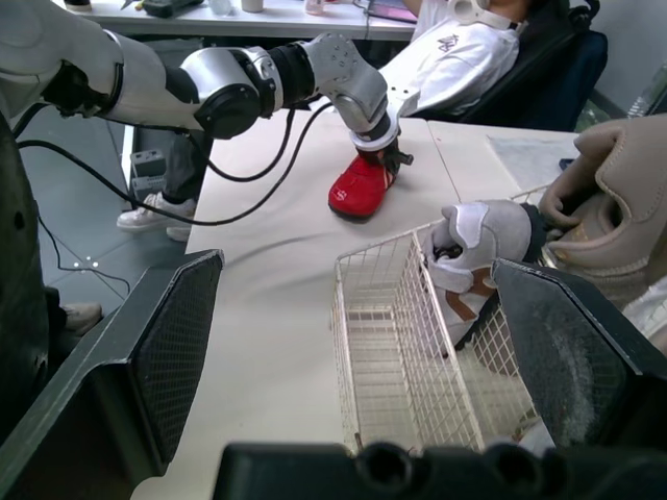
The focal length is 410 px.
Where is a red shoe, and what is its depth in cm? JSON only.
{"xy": [357, 192], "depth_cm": 53.5}
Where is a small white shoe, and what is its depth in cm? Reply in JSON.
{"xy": [138, 221], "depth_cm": 136.2}
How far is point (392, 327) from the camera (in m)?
0.44
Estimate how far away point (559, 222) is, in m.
0.27
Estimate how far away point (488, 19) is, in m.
0.90
